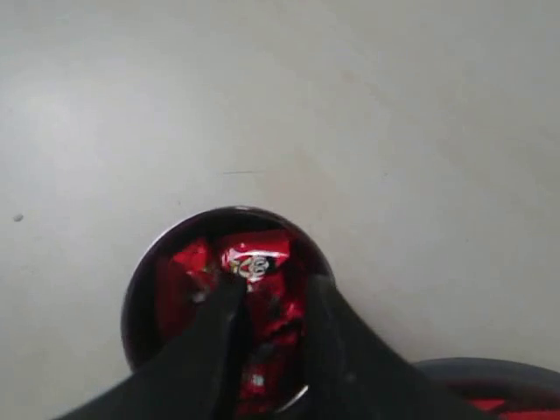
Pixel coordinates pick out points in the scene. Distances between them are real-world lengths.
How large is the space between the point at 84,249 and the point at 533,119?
0.813 feet

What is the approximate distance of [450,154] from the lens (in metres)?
0.234

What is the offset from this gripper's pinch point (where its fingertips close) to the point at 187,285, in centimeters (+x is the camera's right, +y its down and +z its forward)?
(-2.7, -0.3, 1.3)

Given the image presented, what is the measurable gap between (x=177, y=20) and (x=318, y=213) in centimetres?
14.5

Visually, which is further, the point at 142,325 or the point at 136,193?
the point at 136,193

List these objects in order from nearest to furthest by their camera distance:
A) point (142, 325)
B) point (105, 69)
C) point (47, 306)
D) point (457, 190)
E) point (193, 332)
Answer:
point (193, 332)
point (142, 325)
point (47, 306)
point (457, 190)
point (105, 69)

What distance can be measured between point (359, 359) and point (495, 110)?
8.33 inches

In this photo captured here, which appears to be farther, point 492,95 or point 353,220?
point 492,95

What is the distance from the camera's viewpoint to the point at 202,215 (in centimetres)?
13.8

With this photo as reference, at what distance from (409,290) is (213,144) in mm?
125

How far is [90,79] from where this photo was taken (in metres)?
0.245

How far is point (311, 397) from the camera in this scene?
0.105 meters

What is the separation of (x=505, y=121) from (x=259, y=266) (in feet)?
0.590

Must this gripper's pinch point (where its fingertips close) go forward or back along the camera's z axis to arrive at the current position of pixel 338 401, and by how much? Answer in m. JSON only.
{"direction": "back", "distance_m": 0.047}

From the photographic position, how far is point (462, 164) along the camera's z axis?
0.232 metres

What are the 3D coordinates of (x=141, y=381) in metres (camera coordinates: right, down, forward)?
(-0.021, 0.030, 0.068)

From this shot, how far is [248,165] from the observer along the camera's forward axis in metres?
0.229

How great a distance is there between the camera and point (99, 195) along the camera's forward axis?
222 millimetres

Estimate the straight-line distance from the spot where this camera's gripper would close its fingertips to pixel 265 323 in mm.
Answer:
14

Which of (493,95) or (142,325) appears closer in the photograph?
(142,325)

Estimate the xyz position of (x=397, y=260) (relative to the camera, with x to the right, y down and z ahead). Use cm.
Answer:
(5.9, 3.4, 21.4)

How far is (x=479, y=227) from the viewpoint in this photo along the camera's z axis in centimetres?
22.0

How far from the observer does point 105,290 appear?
0.206 meters

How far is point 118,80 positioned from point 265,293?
0.555 ft

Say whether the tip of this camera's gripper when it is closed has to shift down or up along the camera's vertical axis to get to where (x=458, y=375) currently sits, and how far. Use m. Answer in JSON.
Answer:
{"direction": "down", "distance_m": 0.038}

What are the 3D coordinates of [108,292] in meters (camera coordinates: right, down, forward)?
(-0.081, 0.048, 0.205)

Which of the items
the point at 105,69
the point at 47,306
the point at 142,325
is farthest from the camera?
the point at 105,69
